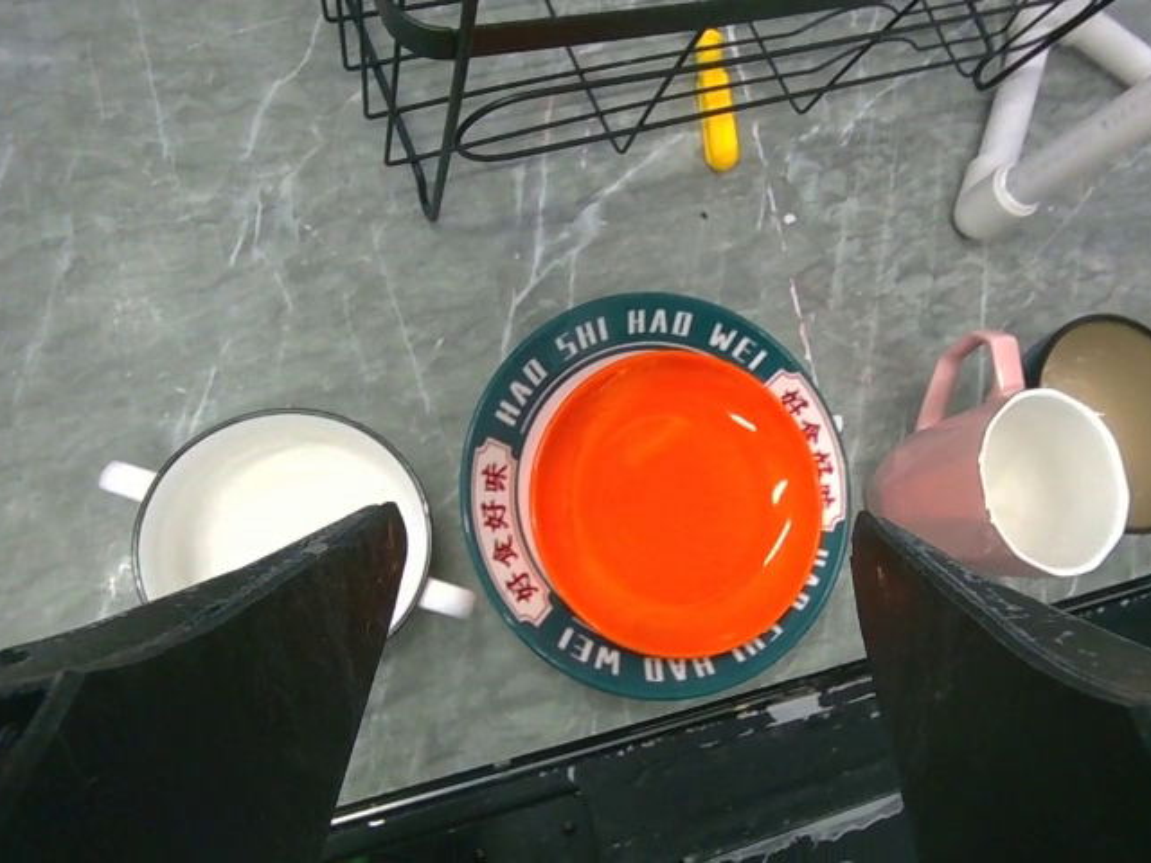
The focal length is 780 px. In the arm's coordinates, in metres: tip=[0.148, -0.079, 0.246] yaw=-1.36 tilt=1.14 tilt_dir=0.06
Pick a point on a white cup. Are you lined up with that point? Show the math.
White cup: at (276, 471)
Going straight down, the gripper lands at: (492, 577)
Offset right in the image ≈ -0.092 m
Offset up in the image ≈ 0.039 m
Image right, in the arm's axes = (cos(yaw), sin(yaw)) = (cos(-1.36), sin(-1.36)) = (0.209, -0.978)
Image up, in the arm's axes = (-sin(yaw), cos(yaw)) = (0.978, 0.209)
Move = offset right × image right + offset up × image up = -0.092 × (0.209, -0.978) + 0.039 × (0.978, 0.209) = (0.019, 0.098) m
Goal = tip + move = (0.148, -0.079) + (0.019, 0.098) = (0.167, 0.019) m
Length of the move = √(0.019² + 0.098²) = 0.100 m
Lined up (within 0.02 m)? 0.100 ≥ 0.02, so no
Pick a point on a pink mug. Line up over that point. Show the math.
Pink mug: at (1043, 522)
Going straight down, the gripper lands at: (492, 577)
Offset right in the image ≈ 0.254 m
Offset up in the image ≈ 0.031 m
Image right, in the arm's axes = (cos(yaw), sin(yaw)) = (cos(-1.36), sin(-1.36)) = (0.209, -0.978)
Image up, in the arm's axes = (-sin(yaw), cos(yaw)) = (0.978, 0.209)
Move = offset right × image right + offset up × image up = 0.254 × (0.209, -0.978) + 0.031 × (0.978, 0.209) = (0.083, -0.242) m
Goal = tip + move = (0.148, -0.079) + (0.083, -0.242) = (0.231, -0.321) m
Length of the move = √(0.083² + (-0.242)²) = 0.256 m
Lined up before moving (within 0.02 m)? 0.256 ≥ 0.02, so no
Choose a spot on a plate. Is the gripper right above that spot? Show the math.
Plate: at (619, 324)
Going straight down, the gripper lands at: (492, 577)
Offset right in the image ≈ 0.056 m
Offset up in the image ≈ 0.129 m
Image right, in the arm's axes = (cos(yaw), sin(yaw)) = (cos(-1.36), sin(-1.36)) = (0.209, -0.978)
Image up, in the arm's axes = (-sin(yaw), cos(yaw)) = (0.978, 0.209)
Move = offset right × image right + offset up × image up = 0.056 × (0.209, -0.978) + 0.129 × (0.978, 0.209) = (0.138, -0.028) m
Goal = tip + move = (0.148, -0.079) + (0.138, -0.028) = (0.286, -0.107) m
Length of the move = √(0.138² + (-0.028)²) = 0.141 m
Lined up (within 0.02 m)? 0.141 ≥ 0.02, so no
